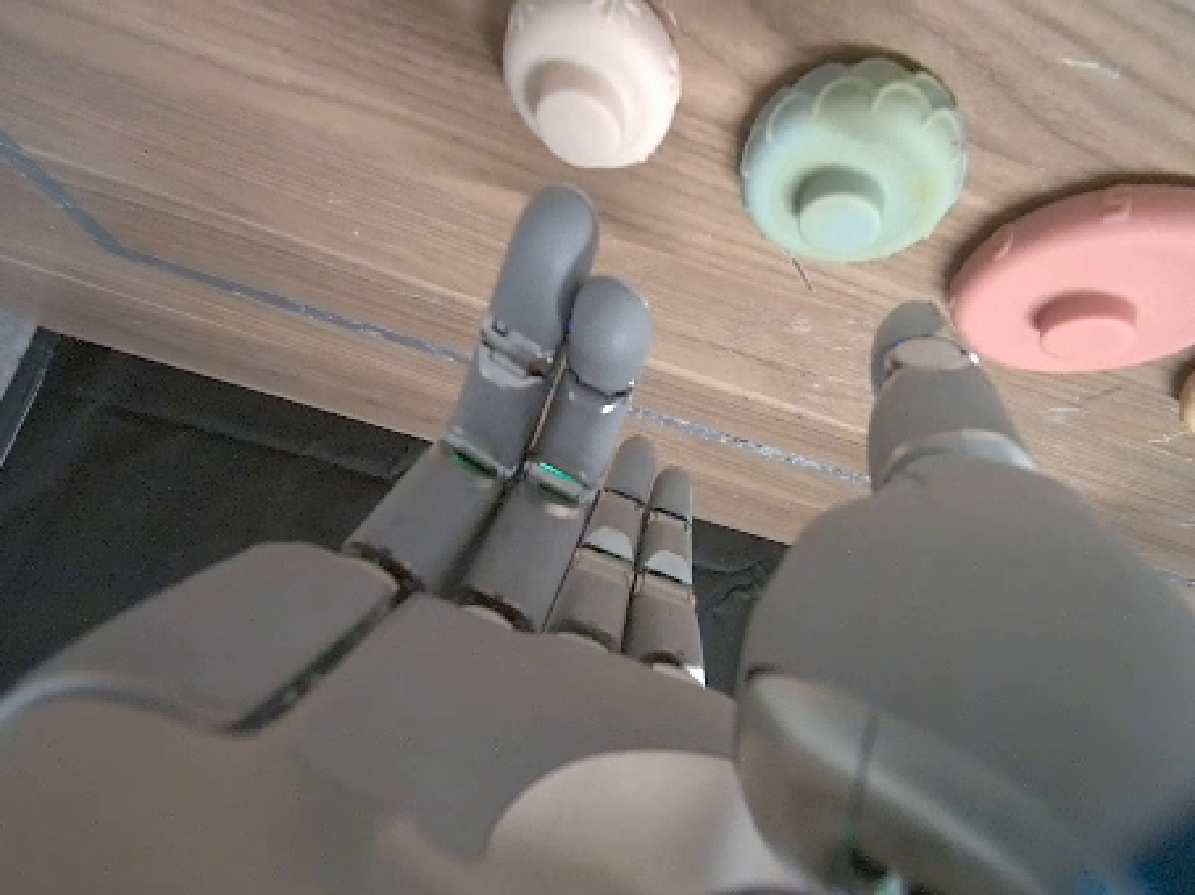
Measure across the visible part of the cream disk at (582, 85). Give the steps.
Physical size: about 4.9 cm
Endpoints: (506, 85), (680, 85)
Size in pixels = 680 - 506 = 174 px
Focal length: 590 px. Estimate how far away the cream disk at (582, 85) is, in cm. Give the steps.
Distance from the camera = focal length * physical size / size in pixels = 590 * 4.9 / 174 = 16.6 cm
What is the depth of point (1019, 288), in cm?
19.6
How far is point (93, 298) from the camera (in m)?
0.453
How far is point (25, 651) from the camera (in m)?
0.536
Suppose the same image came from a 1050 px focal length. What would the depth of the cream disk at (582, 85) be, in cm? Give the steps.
Distance from the camera = focal length * physical size / size in pixels = 1050 * 4.9 / 174 = 29.6 cm
